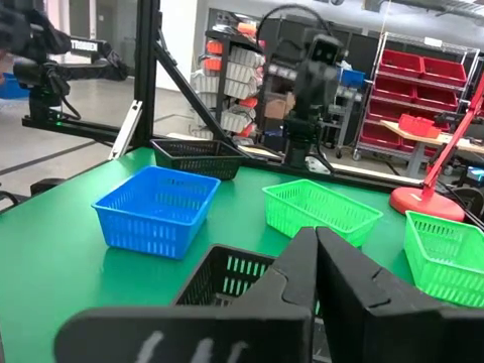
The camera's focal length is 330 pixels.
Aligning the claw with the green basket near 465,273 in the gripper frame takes 199 mm right and 172 mm down.
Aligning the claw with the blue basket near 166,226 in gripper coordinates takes 134 mm left and 110 mm down.
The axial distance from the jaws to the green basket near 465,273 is 220 mm.
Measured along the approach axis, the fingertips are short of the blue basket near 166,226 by 217 mm.
